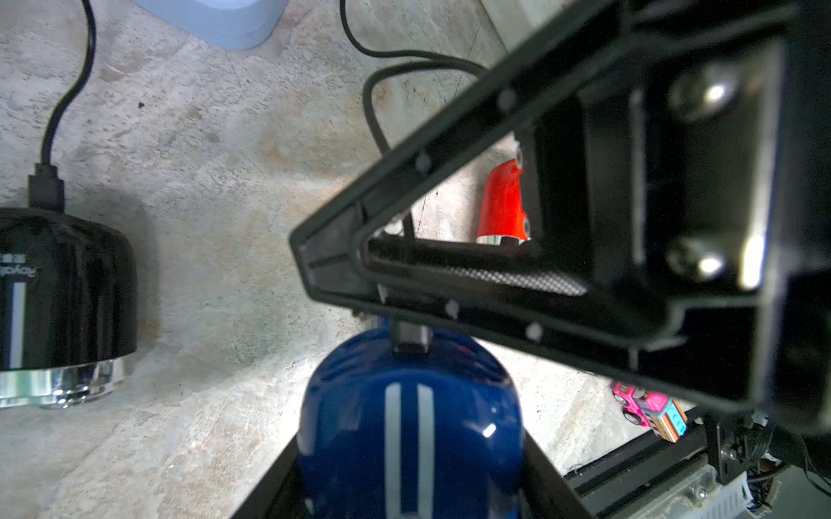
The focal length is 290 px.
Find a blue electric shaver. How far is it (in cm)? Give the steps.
Location: (409, 427)
Edge pixels: (300, 421), (521, 421)
Apparent span = 521 - 300 = 221 px
Physical span ≈ 5.4 cm
Distance = focal length * physical span / apparent span = 290 * 5.4 / 221 = 7.1 cm
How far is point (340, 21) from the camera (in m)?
0.175
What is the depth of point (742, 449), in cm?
29.8
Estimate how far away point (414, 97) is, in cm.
19.2
